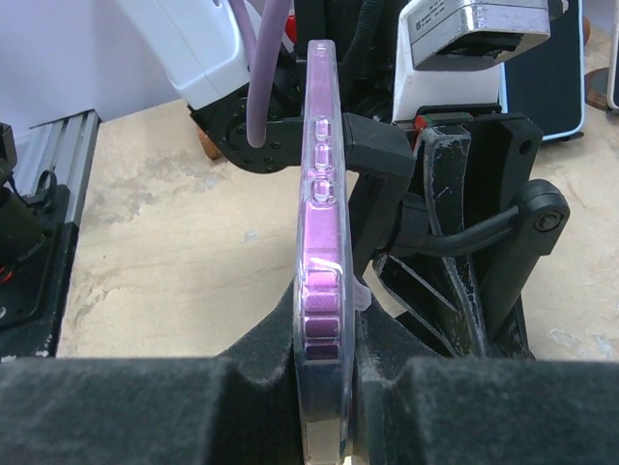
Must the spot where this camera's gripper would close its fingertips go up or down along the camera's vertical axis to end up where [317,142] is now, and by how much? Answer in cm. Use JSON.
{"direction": "up", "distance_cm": 4.0}

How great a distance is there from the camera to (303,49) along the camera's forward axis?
24.6cm

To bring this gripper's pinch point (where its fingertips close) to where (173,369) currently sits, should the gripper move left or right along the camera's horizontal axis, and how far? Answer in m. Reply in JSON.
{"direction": "left", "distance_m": 0.018}

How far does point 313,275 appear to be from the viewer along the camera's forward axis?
0.078 metres

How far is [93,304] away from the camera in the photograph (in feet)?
1.277

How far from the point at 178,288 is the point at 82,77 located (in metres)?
0.425

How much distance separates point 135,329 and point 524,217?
0.315 metres

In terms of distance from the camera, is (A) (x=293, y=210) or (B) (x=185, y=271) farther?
(A) (x=293, y=210)

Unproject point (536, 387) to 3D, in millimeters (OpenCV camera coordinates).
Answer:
(18, 12, 31)

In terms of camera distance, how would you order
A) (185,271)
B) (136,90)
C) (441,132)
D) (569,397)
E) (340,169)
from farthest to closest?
(136,90), (185,271), (441,132), (340,169), (569,397)

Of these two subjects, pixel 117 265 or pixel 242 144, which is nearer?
pixel 242 144

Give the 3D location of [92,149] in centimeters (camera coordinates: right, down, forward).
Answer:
(-30.0, -11.4, 60.0)

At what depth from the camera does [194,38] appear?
23.7 centimetres

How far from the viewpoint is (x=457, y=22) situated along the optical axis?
0.153 m

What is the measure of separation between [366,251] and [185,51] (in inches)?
6.20

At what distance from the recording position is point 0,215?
397 millimetres

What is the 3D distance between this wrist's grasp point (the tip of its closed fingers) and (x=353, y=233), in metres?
0.033

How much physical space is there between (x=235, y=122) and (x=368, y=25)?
98 mm

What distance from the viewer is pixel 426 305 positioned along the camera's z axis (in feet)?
0.742

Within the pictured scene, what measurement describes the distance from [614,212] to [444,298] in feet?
0.763

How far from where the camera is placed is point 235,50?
23.9cm

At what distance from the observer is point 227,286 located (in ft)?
1.217

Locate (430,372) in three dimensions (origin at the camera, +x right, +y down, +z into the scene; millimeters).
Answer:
(10, 12, 35)

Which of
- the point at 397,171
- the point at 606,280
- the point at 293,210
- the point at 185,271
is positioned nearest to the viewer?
the point at 397,171

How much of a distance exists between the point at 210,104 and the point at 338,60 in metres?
0.081

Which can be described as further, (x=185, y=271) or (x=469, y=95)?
(x=185, y=271)

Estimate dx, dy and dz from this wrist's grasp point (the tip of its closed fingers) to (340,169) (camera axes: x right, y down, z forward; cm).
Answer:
(0.0, -3.3, -4.9)
